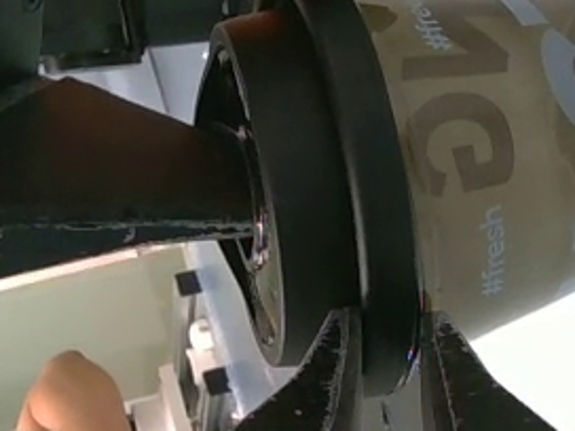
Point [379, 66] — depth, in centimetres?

about 14.0 centimetres

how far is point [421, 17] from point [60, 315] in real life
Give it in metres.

about 2.205 metres

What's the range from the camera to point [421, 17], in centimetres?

about 14.9 centimetres

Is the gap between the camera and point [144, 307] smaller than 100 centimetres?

nope

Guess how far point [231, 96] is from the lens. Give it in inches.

about 6.9 inches

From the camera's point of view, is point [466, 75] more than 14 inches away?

nope

